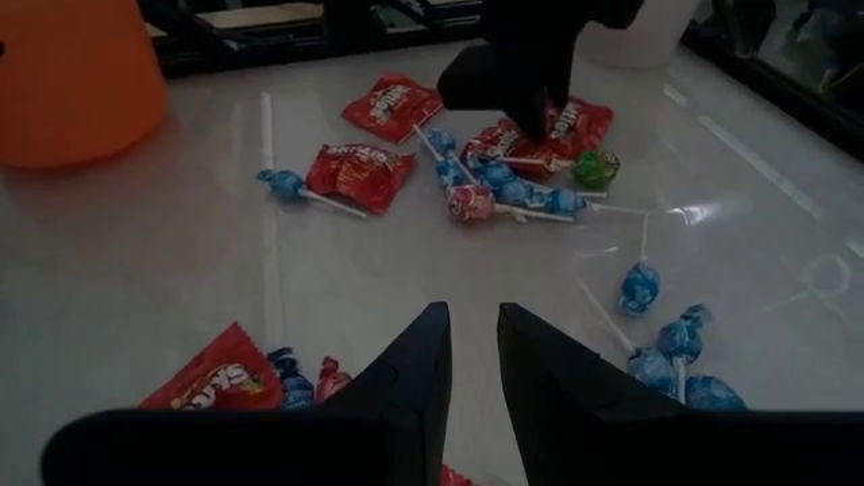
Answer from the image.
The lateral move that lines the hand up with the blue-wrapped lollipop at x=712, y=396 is 122 mm right.
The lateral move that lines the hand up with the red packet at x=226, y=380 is 110 mm left.
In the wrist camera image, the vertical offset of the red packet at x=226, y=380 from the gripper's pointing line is 76 mm down.
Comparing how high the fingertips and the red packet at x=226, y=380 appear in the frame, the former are higher.
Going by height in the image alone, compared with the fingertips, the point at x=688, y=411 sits lower.
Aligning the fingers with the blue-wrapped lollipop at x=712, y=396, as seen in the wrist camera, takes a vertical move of 85 mm down.
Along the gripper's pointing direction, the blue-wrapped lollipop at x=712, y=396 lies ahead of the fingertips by 74 mm.
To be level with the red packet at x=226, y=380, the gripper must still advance 75 mm.
